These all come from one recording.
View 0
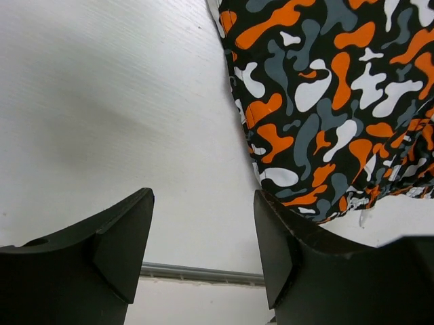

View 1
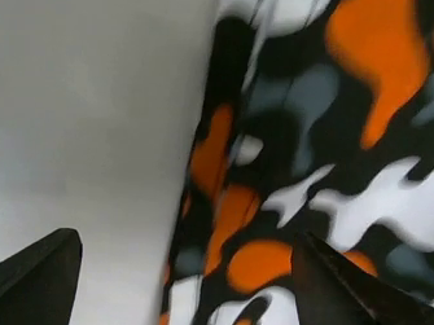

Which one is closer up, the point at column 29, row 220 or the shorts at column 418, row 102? shorts at column 418, row 102
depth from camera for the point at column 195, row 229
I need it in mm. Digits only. 176
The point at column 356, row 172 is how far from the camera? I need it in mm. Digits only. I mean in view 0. 343
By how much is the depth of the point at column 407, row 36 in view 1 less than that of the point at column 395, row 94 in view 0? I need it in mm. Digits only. 180
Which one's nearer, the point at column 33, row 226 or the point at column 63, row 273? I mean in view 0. point at column 63, row 273
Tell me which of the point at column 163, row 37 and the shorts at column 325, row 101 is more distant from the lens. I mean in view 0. shorts at column 325, row 101
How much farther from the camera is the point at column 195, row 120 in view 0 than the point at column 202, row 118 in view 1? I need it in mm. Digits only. 130
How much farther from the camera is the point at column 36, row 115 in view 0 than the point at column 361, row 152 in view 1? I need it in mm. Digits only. 69
